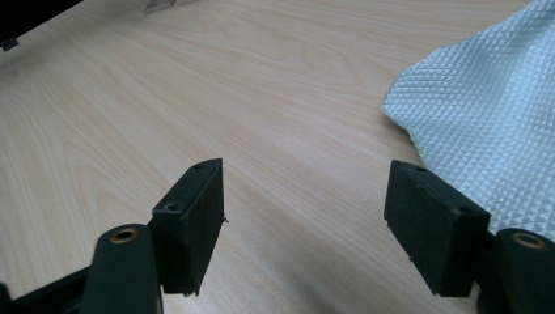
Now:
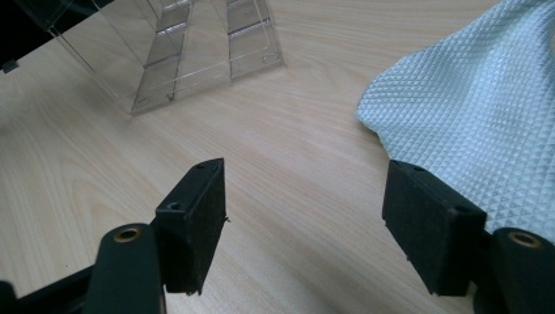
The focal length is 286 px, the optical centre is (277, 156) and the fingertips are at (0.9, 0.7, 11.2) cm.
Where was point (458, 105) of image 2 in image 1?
[494, 103]
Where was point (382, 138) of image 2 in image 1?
[413, 135]
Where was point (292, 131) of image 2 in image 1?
[311, 124]
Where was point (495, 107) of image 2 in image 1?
[537, 108]
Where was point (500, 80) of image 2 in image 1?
[542, 78]
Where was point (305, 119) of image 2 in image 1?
[325, 112]
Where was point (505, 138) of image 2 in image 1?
[552, 141]
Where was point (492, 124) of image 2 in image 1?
[535, 126]
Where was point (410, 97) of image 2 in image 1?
[442, 93]
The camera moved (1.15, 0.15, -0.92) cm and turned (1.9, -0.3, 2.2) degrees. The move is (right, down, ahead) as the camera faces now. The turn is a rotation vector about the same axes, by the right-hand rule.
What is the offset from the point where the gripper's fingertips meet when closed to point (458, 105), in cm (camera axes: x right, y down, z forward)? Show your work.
Same point in image 1: (494, 103)
Lens distortion: small
Corrected for the turn = (494, 103) rotated by (-1.9, 0.3, -2.2) degrees = (493, 104)
Parallax in x = 493 - 458 = 35 px
Pixels from centre = 493 - 277 = 216 px
Depth = (focal length × move right - pixels from centre × move ahead) / parallax = (286 × 1.15 - 216 × (-0.92)) / 35 = (328.9 - (-198.72)) / 35 = 527.62 / 35 = 15.1 cm
Right of the camera ≈ 9.7 cm
Down from the camera ≈ -2.8 cm
Offset = (right, down, depth) - fingertips = (9.7, -2.8, 15.1) - (0.9, 0.7, 11.2) = (8.8, -3.5, 3.9) cm
Would closing now pinch that exact spot? no
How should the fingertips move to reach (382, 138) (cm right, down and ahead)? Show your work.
Same point in image 1: (413, 135)
Lens distortion: small
Corrected for the turn = (413, 135) rotated by (-1.9, 0.3, -2.2) degrees = (414, 139)
Parallax in x = 414 - 382 = 32 px
Pixels from centre = 414 - 277 = 137 px
Depth = (focal length × move right - pixels from centre × move ahead) / parallax = (286 × 1.15 - 137 × (-0.92)) / 32 = (328.9 - (-126.04)) / 32 = 454.94 / 32 = 14.2 cm
Right of the camera = (x - centre x) × depth / focal length = (382 - 277) × 14.2 / 286 = 5.2 cm
Down from the camera = (y - centre y) × depth / focal length = (138 - 156) × 14.2 / 286 = -0.9 cm
Offset = (right, down, depth) - fingertips = (5.2, -0.9, 14.2) - (0.9, 0.7, 11.2) = (4.3, -1.6, 3.0) cm
Would closing now pinch that exact spot? no
